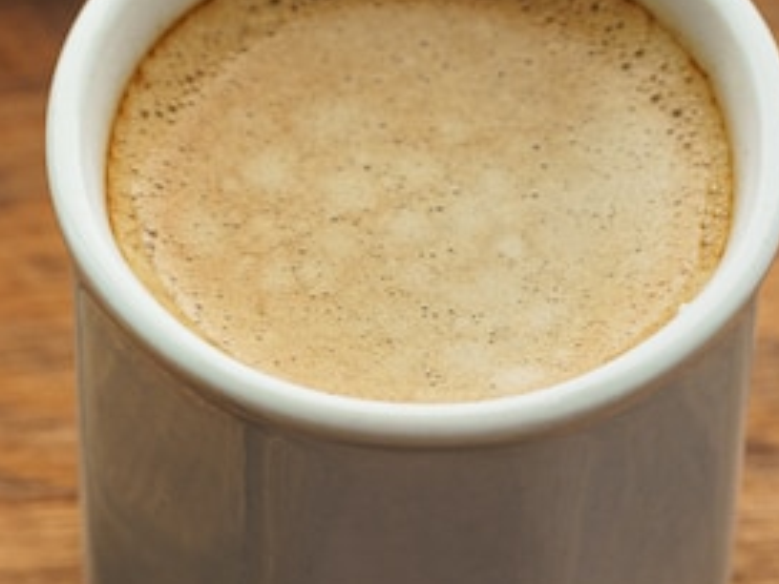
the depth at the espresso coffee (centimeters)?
43 cm
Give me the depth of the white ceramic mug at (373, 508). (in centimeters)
40 cm
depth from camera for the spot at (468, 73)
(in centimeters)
44 cm
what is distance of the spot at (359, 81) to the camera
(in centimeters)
44 cm
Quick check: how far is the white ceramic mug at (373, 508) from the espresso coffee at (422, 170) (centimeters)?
4 cm
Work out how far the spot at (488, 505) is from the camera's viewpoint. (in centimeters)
40 cm
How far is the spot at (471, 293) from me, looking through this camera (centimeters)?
41 cm
